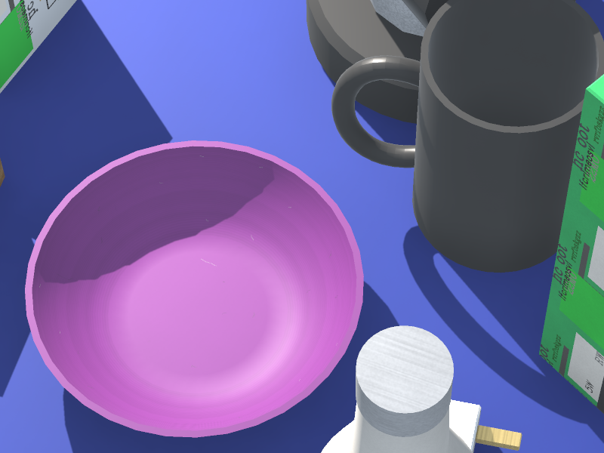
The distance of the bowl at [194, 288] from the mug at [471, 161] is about 14.2 cm.
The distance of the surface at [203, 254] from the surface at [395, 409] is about 30.2 cm.
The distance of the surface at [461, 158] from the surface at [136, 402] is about 17.0 cm.
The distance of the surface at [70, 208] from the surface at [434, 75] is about 16.7 cm.
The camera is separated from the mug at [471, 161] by 87.0 cm.
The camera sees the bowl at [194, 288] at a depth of 93.4 cm.
